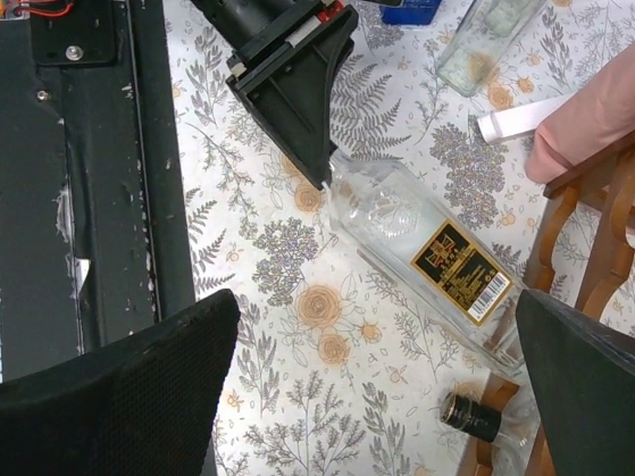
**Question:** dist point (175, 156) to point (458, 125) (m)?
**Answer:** 0.293 m

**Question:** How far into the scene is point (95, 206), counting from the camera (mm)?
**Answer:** 469 mm

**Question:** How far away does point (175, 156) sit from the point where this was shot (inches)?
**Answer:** 19.3 in

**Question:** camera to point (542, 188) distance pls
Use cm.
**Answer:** 51.5 cm

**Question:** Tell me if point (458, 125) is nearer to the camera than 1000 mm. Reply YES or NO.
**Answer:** YES

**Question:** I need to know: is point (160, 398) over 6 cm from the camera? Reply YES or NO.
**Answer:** YES

